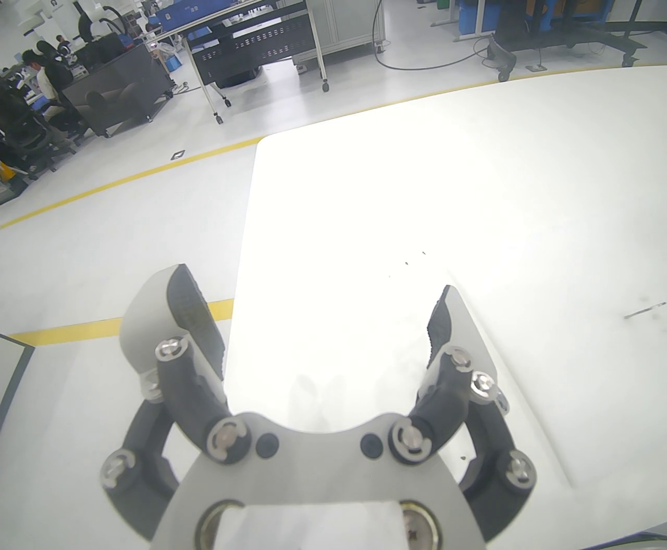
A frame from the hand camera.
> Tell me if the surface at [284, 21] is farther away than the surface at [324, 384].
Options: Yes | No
Yes
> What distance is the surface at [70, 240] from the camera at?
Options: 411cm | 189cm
189cm
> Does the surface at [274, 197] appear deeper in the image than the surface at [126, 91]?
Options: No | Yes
No
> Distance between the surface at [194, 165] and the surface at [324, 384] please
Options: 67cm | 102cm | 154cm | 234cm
234cm
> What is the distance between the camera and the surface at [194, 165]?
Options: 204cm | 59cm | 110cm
204cm
